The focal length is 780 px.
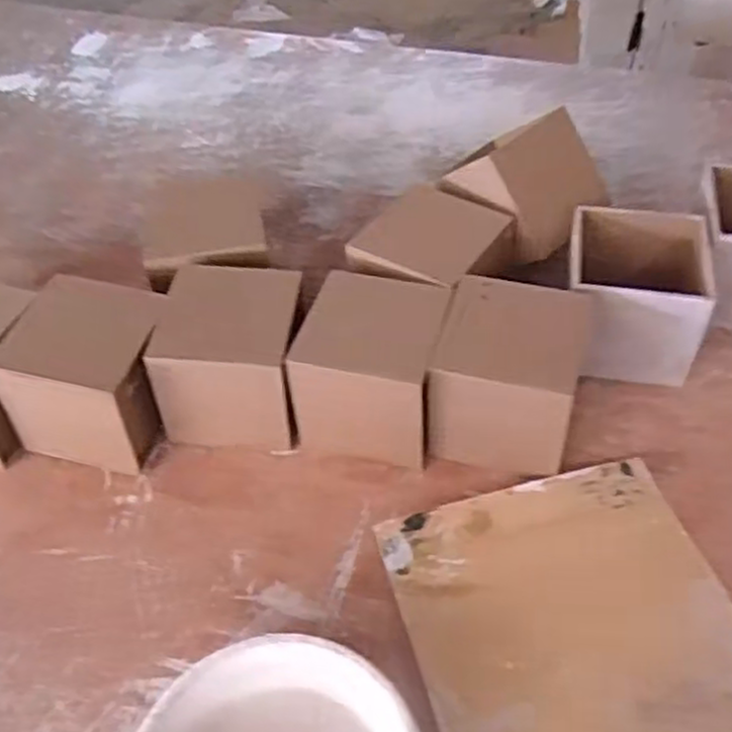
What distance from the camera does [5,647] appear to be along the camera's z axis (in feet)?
1.838

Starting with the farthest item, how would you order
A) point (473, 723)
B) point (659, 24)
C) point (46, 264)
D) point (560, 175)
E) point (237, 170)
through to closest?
point (659, 24) → point (237, 170) → point (46, 264) → point (560, 175) → point (473, 723)

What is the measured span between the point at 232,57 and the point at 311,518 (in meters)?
0.794

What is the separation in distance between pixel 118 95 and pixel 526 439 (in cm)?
83.1

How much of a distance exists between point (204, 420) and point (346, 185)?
0.431 m

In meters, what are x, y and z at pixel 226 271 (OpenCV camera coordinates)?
(-0.120, -0.082, 0.670)

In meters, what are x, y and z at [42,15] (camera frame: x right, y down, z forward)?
(-0.527, -0.572, 1.268)

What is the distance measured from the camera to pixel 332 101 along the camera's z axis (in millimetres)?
1055

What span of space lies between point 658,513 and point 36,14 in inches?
48.65

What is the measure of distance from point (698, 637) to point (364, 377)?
29.8 centimetres

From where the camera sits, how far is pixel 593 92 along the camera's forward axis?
106.3cm

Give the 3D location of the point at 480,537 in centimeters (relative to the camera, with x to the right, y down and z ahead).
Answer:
(8.8, 13.1, 59.3)

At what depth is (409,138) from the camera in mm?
1006

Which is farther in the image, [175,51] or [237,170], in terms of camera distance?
[175,51]

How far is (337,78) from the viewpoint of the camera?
42.94 inches

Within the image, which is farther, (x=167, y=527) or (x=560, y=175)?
(x=560, y=175)

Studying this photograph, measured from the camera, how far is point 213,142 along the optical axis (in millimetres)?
1010

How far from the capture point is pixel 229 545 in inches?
24.42

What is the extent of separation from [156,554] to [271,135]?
23.59 inches

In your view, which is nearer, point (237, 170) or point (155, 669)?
point (155, 669)

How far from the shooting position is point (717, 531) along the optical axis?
60.5 centimetres

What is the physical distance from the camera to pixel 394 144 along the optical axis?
1006 mm

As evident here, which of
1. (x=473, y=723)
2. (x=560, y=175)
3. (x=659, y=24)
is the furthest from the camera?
(x=659, y=24)
